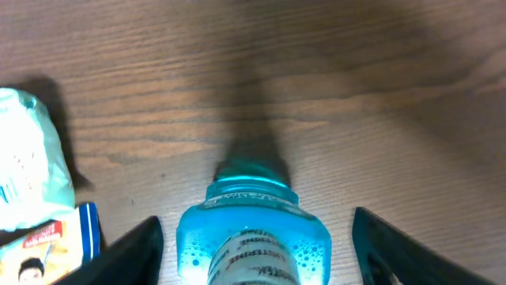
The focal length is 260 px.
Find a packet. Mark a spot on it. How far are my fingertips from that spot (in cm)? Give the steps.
Where the fingertips would meet: pixel (250, 235), depth ≈ 9.5 cm
Packet: pixel (37, 198), depth ≈ 20.3 cm
Forward = object depth - fingertip depth = 20.3 - 9.5 = 10.8 cm
Right of the fingertips ≈ -17.1 cm
Down from the fingertips ≈ 1.1 cm
Total distance = √(forward² + right² + down²) = √(10.8² + (-17.1)² + 1.1²) = 20.3 cm
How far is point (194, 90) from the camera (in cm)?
24.2
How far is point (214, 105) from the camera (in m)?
0.24
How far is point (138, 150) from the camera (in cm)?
24.1
